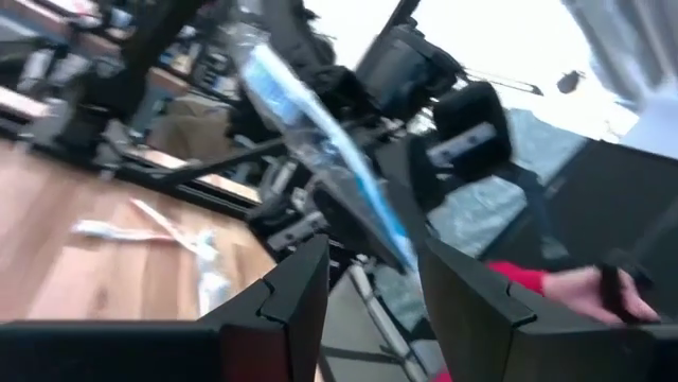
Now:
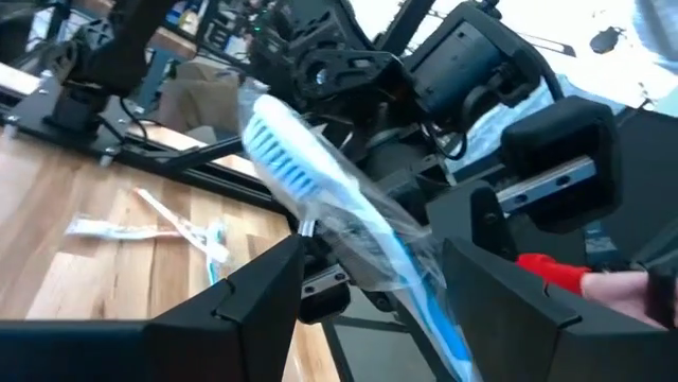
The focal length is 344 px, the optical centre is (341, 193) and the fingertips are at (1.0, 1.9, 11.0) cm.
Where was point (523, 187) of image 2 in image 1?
[446, 144]
